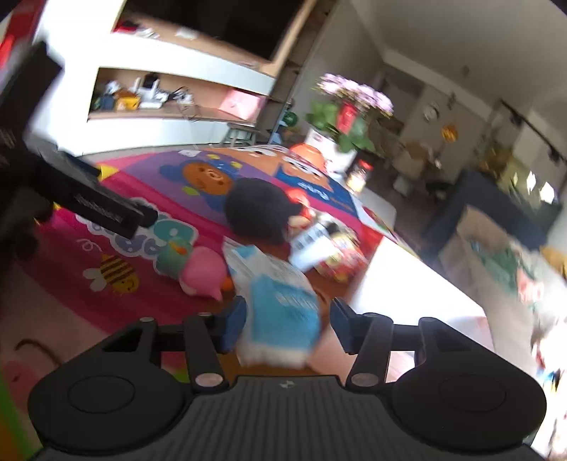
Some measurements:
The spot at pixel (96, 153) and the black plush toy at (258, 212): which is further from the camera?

The spot at pixel (96, 153).

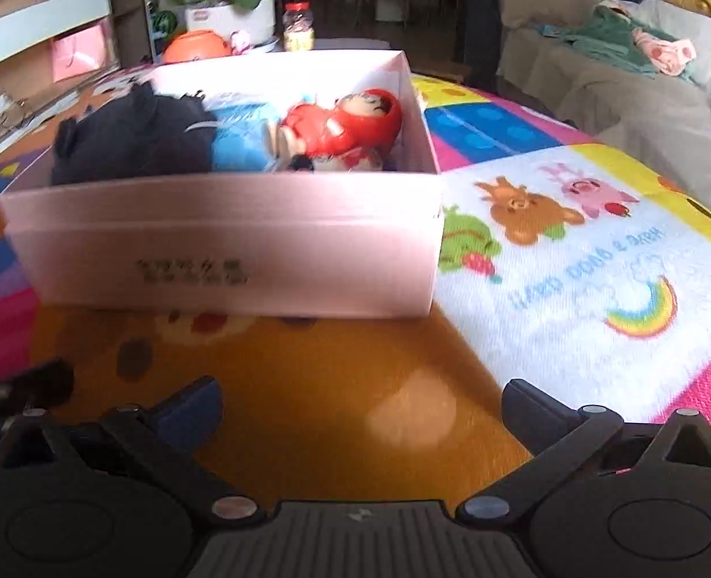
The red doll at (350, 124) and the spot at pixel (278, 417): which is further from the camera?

The red doll at (350, 124).

